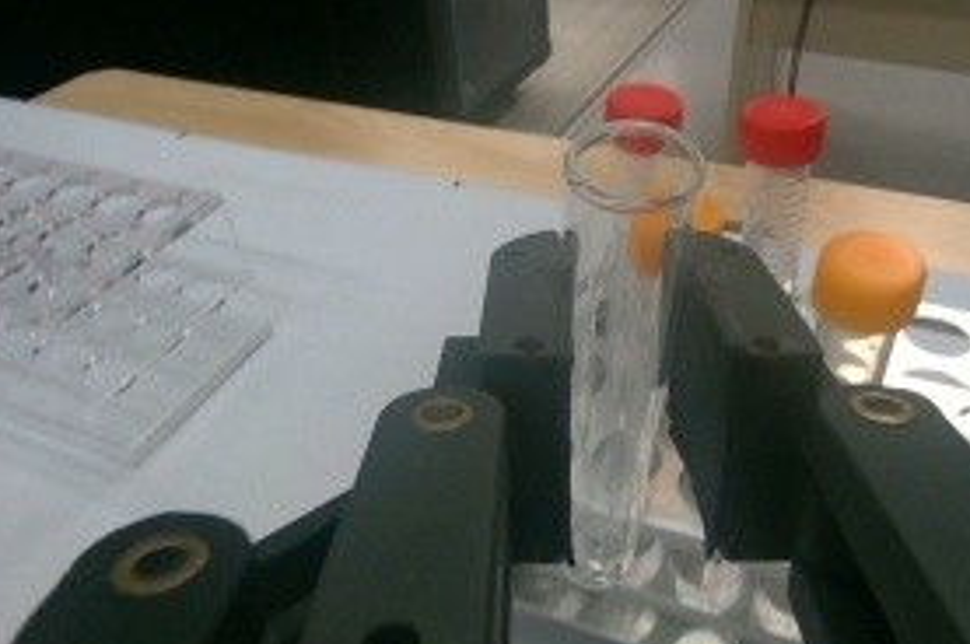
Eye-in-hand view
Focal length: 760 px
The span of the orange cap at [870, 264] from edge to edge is 20 millimetres.
